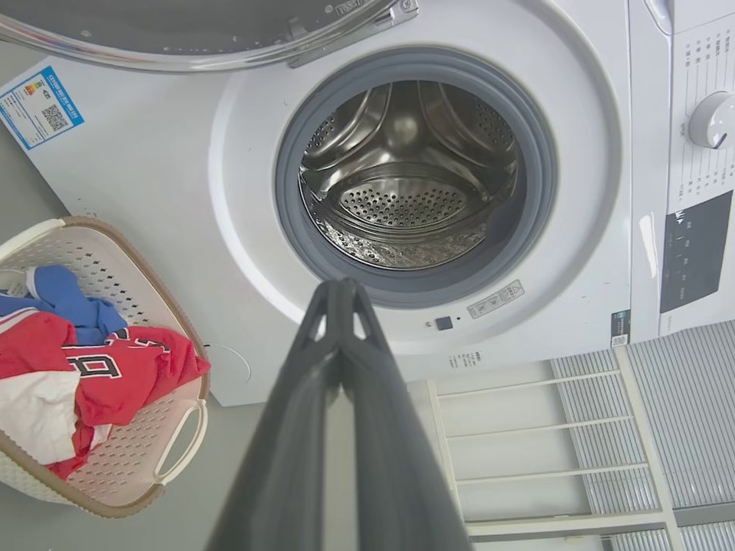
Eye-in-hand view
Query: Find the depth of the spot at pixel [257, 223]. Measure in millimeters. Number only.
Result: 511
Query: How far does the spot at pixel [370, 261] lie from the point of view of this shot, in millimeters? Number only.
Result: 580
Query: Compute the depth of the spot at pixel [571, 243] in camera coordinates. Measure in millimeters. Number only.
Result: 483
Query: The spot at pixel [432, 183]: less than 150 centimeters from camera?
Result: Yep
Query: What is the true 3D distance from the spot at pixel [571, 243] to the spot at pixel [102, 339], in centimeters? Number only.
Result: 60.0
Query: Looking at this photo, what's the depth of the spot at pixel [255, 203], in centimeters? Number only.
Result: 49.5
